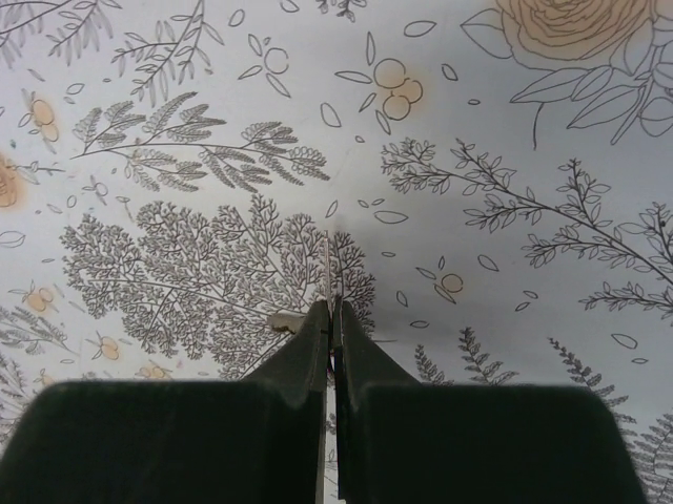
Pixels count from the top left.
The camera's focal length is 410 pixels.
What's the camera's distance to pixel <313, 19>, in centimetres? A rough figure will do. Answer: 12 centimetres
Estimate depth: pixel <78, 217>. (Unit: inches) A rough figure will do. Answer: 7 inches
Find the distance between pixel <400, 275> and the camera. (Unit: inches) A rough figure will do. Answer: 6 inches
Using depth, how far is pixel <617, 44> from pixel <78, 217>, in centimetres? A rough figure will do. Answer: 21 centimetres
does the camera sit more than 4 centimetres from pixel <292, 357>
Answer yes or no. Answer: yes
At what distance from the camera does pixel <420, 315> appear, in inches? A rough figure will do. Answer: 6 inches
